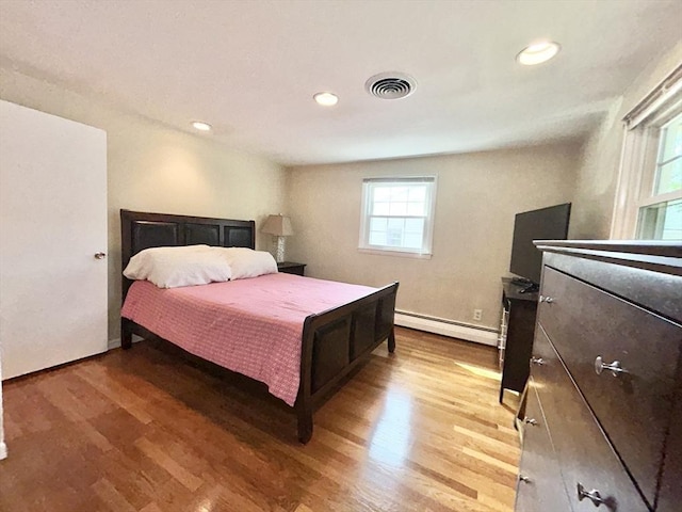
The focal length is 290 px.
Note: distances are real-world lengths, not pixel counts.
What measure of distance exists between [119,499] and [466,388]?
7.48ft

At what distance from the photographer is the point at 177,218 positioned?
314 cm

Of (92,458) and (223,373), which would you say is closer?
(92,458)

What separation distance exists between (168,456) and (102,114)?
2.81m

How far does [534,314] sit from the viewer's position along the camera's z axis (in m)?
2.01

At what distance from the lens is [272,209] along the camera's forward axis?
14.7 ft

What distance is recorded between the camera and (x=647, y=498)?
0.40 metres

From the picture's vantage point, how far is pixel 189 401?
2.03m

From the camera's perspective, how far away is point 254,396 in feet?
6.91

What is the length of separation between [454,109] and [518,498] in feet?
7.89

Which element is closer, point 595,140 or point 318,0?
point 318,0

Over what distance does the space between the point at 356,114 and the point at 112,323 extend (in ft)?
9.92

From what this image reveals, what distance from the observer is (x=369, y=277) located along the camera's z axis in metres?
4.11

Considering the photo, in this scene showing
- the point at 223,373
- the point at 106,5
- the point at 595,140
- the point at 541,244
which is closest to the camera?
the point at 541,244

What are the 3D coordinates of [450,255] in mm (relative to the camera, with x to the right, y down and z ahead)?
(1348, -7, 3545)

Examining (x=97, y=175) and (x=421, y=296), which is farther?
(x=421, y=296)

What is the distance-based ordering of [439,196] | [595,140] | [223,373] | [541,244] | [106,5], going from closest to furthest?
[541,244], [106,5], [223,373], [595,140], [439,196]

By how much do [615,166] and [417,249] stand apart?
6.83 ft

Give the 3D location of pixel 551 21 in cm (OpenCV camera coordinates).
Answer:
(97, -107, 132)

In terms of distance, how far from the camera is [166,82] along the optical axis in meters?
2.07

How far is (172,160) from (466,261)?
3.53 m

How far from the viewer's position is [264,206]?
4.33m

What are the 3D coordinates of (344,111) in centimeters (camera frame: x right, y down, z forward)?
(3, -120, 239)
